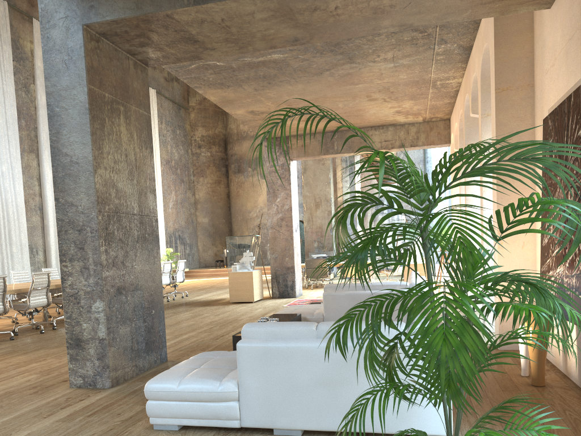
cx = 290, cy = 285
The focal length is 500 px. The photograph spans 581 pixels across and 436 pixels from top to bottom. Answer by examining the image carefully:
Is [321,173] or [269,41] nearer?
[269,41]

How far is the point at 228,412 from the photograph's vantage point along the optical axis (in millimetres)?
3325

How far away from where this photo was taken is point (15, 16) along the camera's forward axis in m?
15.0

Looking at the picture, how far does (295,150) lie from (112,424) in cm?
927

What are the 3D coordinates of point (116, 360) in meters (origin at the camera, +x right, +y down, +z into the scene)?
(-1.65, 0.71, 4.73)

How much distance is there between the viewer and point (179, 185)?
2527 cm

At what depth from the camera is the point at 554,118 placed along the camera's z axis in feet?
14.1

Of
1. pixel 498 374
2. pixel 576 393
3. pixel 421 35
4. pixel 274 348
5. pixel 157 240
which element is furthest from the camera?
pixel 421 35

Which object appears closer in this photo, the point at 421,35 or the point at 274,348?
the point at 274,348

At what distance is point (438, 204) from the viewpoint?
40.5 metres

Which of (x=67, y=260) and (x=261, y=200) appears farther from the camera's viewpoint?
(x=261, y=200)

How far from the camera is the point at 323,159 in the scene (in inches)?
731

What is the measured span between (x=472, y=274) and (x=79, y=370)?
405cm

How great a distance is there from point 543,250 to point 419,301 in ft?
11.5

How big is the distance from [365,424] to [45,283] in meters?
7.16

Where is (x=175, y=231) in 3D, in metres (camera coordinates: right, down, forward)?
(-5.71, -2.67, 24.64)

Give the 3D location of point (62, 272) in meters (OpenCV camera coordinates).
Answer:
(-2.12, -0.12, 4.65)

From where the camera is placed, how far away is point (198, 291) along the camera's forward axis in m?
15.5

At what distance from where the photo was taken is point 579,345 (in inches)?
157

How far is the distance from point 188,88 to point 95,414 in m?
25.8

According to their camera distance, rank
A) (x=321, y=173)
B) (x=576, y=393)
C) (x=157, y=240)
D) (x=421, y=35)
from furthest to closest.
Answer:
(x=321, y=173) > (x=421, y=35) > (x=157, y=240) > (x=576, y=393)

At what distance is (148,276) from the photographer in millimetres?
5361

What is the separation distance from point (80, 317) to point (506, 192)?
449 cm
